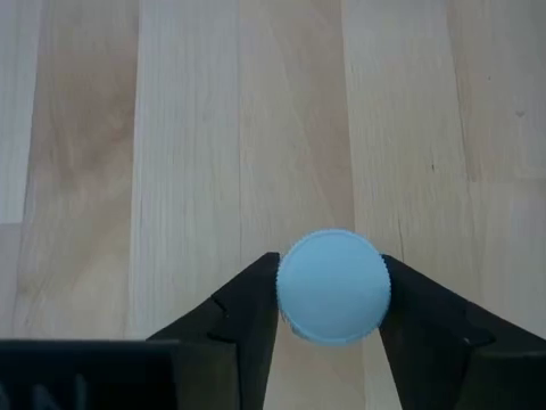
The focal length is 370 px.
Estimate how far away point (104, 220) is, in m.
0.154
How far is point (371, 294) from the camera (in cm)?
9.0
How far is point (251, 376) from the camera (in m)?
0.071
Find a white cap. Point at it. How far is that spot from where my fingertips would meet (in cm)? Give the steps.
Where the fingertips would meet: pixel (328, 273), depth ≈ 11.0 cm
White cap: pixel (332, 284), depth ≈ 9.1 cm
Forward = object depth - fingertip depth = 9.1 - 11.0 = -1.9 cm
Right of the fingertips ≈ -0.1 cm
Down from the fingertips ≈ 0.0 cm
Total distance = √(forward² + right² + down²) = √((-1.9)² + (-0.1)² + 0.0²) = 1.9 cm
